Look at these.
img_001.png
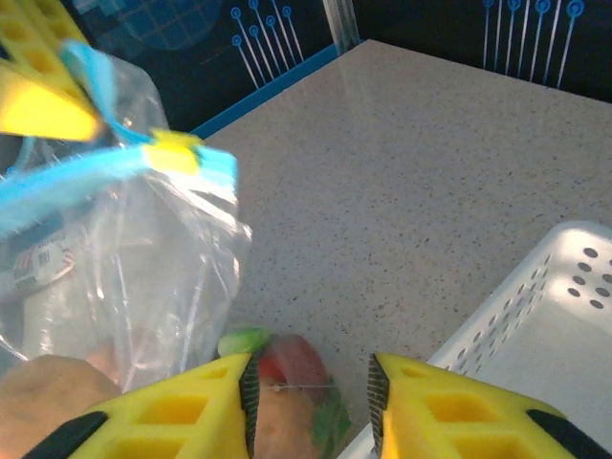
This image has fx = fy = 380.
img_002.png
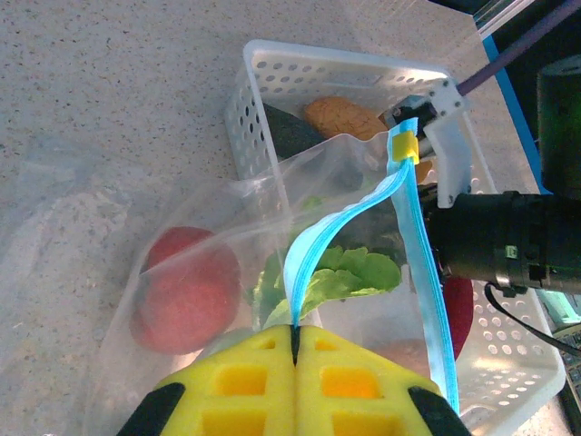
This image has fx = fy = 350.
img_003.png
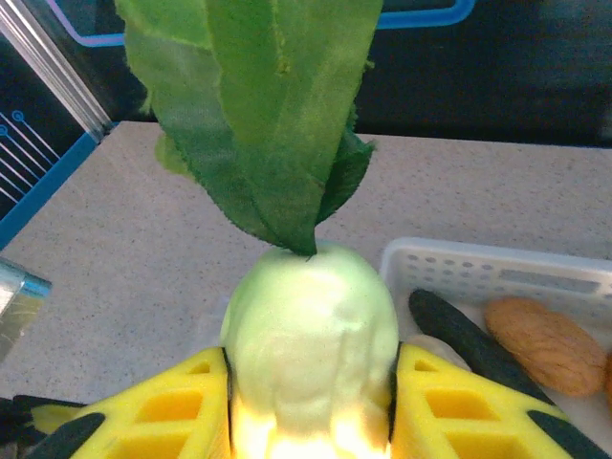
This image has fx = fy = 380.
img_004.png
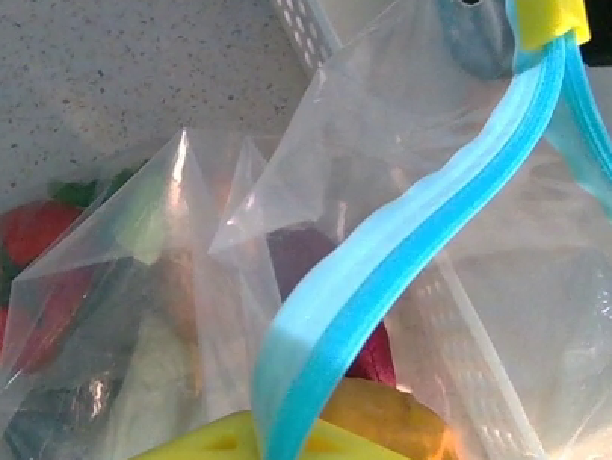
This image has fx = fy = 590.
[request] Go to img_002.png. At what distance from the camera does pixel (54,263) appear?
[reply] 23.8 cm
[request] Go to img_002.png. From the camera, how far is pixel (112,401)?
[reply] 23.0 cm
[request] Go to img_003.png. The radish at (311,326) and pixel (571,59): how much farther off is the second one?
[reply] 31.2 cm
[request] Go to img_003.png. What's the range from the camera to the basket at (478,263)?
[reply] 30.5 cm
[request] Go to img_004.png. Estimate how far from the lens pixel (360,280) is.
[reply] 7.7 cm
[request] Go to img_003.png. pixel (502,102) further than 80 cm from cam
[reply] no
